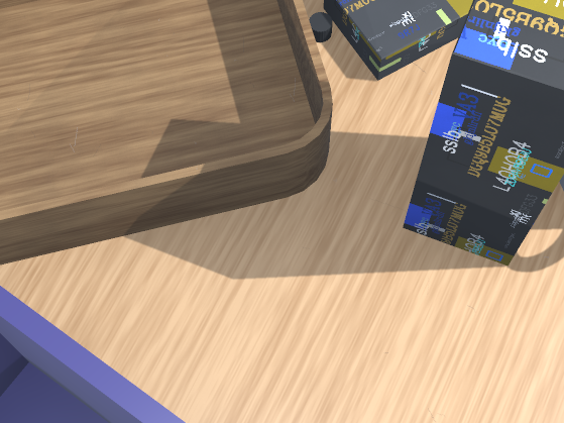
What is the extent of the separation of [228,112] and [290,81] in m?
0.05

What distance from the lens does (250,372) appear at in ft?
1.88

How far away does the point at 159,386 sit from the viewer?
1.867 ft

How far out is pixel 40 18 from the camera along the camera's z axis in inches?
26.69

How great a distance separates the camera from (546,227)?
61.1 cm

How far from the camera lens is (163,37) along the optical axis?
2.198 ft

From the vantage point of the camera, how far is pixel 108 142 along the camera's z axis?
63.6 cm

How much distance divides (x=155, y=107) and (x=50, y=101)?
0.07 m

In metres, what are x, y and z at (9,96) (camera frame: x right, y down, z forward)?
(-0.191, -0.081, 0.651)

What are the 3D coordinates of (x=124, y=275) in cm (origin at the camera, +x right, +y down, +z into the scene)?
(-10.2, 4.1, 59.9)

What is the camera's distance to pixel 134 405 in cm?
39.4

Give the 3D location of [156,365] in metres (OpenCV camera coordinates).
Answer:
(-0.078, 0.096, 0.574)

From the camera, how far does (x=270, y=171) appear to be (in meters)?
0.58

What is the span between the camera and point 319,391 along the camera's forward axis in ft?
1.86
